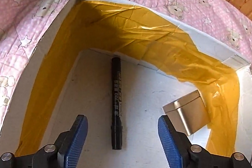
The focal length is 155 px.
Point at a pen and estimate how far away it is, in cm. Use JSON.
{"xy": [116, 102], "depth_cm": 21.3}
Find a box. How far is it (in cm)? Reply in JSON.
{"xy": [245, 87], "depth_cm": 14.7}
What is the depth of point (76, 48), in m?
0.208
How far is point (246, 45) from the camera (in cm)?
31.1
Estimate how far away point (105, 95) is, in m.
0.223
